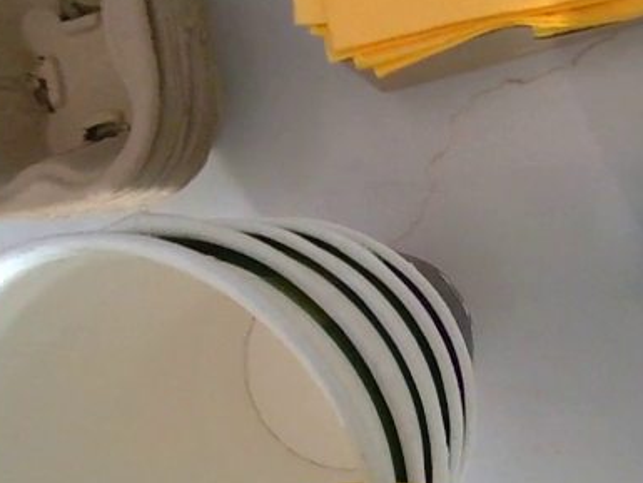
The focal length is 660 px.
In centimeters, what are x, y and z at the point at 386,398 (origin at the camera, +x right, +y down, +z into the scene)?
(0.9, 2.2, 9.0)

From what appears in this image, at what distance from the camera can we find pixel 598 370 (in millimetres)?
244

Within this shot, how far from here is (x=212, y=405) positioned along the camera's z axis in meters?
0.160

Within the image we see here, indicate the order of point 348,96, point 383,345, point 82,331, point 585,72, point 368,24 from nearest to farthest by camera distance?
point 383,345 < point 82,331 < point 368,24 < point 585,72 < point 348,96

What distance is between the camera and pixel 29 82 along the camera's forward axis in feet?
0.891

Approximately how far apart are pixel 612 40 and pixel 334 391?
209mm

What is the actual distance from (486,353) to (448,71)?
0.364 ft

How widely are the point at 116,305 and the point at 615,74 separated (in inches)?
7.74

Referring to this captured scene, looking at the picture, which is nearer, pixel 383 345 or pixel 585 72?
pixel 383 345

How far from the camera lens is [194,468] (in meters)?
0.152

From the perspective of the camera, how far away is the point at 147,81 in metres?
0.212

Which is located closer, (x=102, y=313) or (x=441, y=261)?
(x=102, y=313)

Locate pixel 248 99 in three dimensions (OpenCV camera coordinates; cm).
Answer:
(-3.1, -6.0, 28.9)

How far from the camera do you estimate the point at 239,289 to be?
0.085 metres

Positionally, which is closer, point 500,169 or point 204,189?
point 500,169

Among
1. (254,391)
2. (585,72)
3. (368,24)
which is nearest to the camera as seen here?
(254,391)

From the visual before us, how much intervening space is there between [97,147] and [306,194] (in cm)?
8.3

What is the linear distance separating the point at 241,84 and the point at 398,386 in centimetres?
21.8

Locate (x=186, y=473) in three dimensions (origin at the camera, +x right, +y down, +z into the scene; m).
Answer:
(-0.031, 0.053, 0.151)

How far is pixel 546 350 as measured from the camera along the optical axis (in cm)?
25.0

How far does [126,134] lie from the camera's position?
257 millimetres

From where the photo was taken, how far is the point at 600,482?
0.804ft

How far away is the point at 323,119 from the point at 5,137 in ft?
0.403
